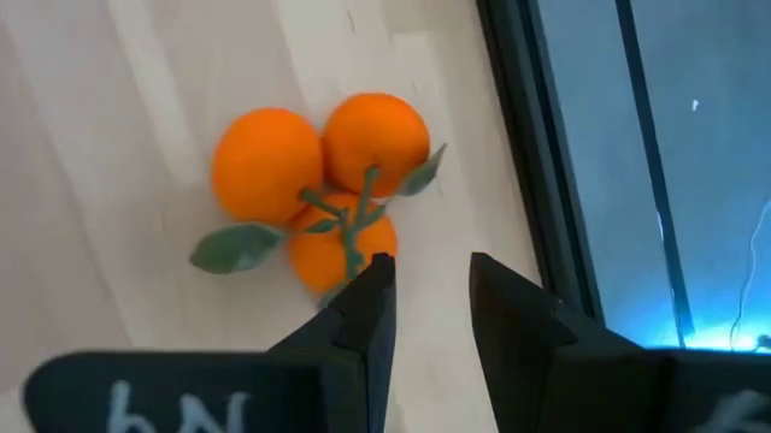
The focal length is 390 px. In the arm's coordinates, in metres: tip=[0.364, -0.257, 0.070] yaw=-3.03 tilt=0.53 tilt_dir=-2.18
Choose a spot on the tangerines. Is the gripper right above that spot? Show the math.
Tangerines: at (315, 181)
Where the gripper would land: (345, 259)
Offset right in the image ≈ -0.021 m
Offset up in the image ≈ 0.032 m
Image right, in the arm's axes = (cos(yaw), sin(yaw)) = (cos(-3.03), sin(-3.03)) = (-0.994, -0.111)
Image up, in the arm's axes = (-sin(yaw), cos(yaw)) = (0.111, -0.994)
Move = offset right · image right + offset up · image up = -0.021 · (-0.994, -0.111) + 0.032 · (0.111, -0.994) = (0.024, -0.029) m
New position = tip + move = (0.364, -0.257) + (0.024, -0.029) = (0.388, -0.286) m
Distance to move = √(0.024² + (-0.029)²) = 0.038 m
Lined up (within 0.02 m)? 0.038 ≥ 0.02, so no
